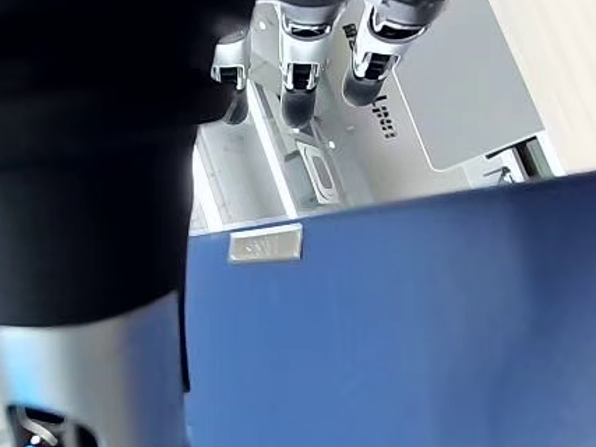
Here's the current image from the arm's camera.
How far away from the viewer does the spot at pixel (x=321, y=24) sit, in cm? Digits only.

15.0

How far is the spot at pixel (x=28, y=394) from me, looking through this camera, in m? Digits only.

0.060

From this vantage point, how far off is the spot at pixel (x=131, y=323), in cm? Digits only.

6.3

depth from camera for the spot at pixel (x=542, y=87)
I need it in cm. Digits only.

70.4

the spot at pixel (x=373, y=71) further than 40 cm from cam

nope

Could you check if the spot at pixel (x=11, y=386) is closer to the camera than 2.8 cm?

nope

